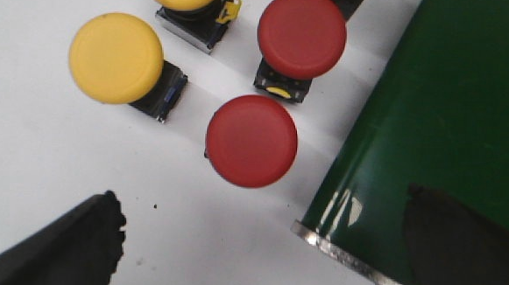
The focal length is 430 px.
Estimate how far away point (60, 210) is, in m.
0.242
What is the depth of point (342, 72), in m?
0.257
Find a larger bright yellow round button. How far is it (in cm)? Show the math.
Pixel: (116, 59)
Edges: (69, 58), (163, 58)
Apparent size = 163 - 69 = 94 px
Real size ≈ 3.7 cm
Distance from the camera = focal length * real size / apparent size = 430 * 3.7 / 94 = 16.9 cm
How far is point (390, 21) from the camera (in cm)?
26.2
